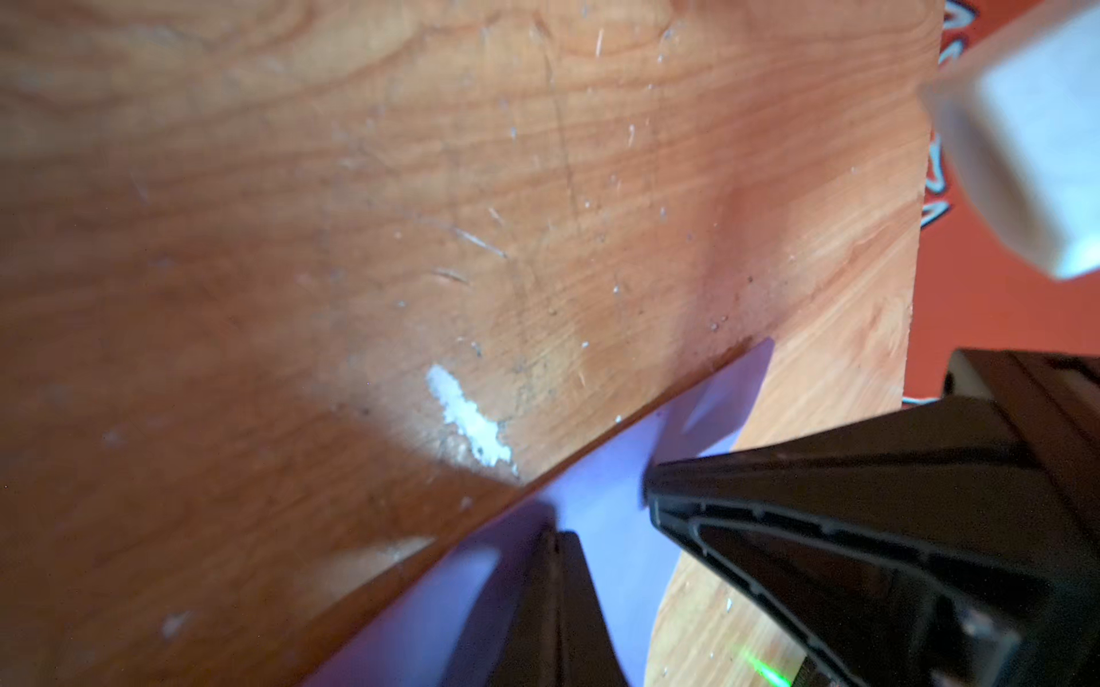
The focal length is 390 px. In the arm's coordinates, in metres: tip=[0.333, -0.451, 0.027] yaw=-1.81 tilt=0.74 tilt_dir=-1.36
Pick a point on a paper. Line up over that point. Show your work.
Paper: at (601, 505)
Going straight down, the gripper lands at: (544, 543)
Gap right in the picture ≈ 0.020 m
Gap up in the picture ≈ 0.003 m
Picture right, in the arm's axes = (cos(yaw), sin(yaw)) = (cos(-1.81), sin(-1.81)) = (-0.237, -0.972)
Picture up, in the arm's axes = (-sin(yaw), cos(yaw)) = (0.972, -0.237)
Move = gap right · picture right + gap up · picture up = 0.020 · (-0.237, -0.972) + 0.003 · (0.972, -0.237) = (-0.002, -0.020) m
Goal = tip + move = (0.333, -0.451) + (-0.002, -0.020) = (0.331, -0.471) m
Length of the move = √((-0.002)² + (-0.020)²) = 0.02010 m
Lined up to begin with (within 0.02 m)? 0.02010 ≥ 0.02, so no
